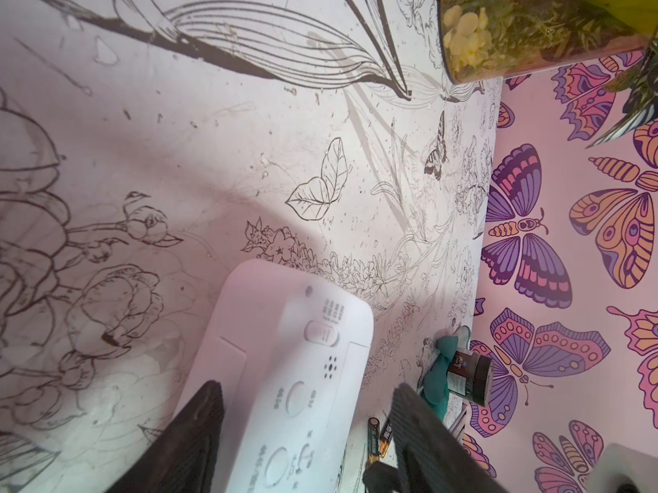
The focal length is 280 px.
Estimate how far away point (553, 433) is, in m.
0.53
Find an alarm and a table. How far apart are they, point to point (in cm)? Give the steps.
Alarm: at (290, 332), depth ≈ 10.2 cm
Table: at (141, 127), depth ≈ 10.2 cm
Gap across the image ≈ 8.9 cm
Depth gap = 10.2 - 10.2 = 0.0 cm
Straight-line distance = √(gap across the image² + depth gap²) = √(8.9² + 0.0²) = 8.9 cm
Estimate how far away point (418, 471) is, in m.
0.08
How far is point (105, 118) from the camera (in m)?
0.09
